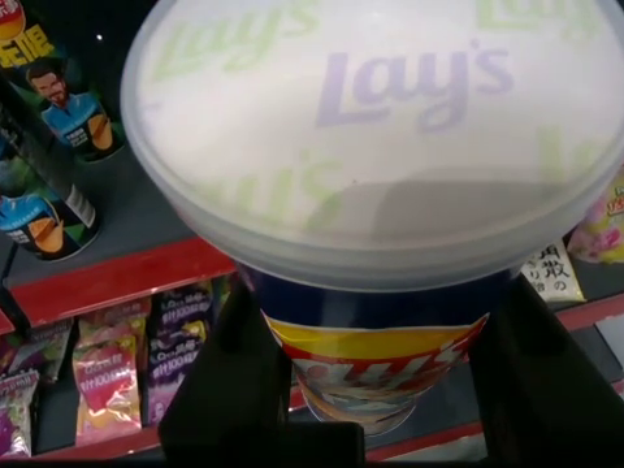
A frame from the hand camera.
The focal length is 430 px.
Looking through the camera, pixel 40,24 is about 15 inches away.
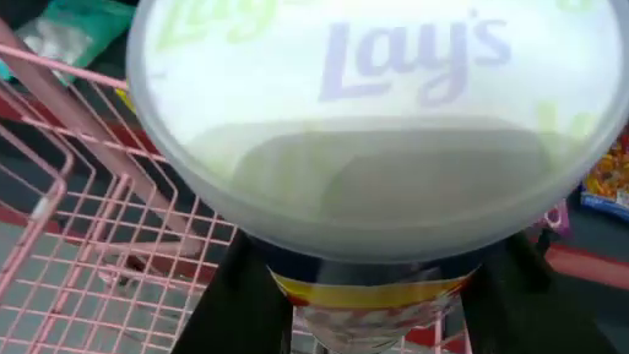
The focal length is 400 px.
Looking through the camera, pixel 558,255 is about 20 inches away.
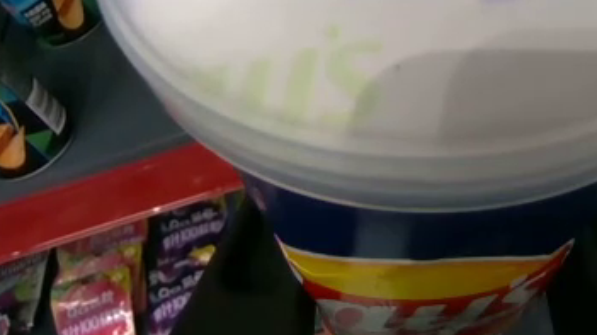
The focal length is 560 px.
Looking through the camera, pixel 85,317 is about 31 inches away.
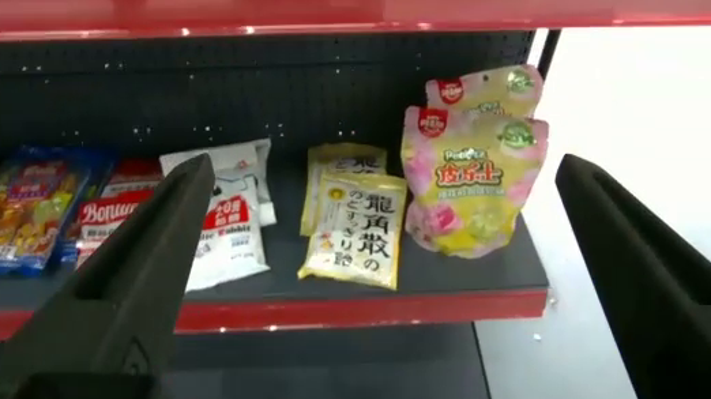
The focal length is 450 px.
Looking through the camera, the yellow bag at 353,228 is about 25 inches away.
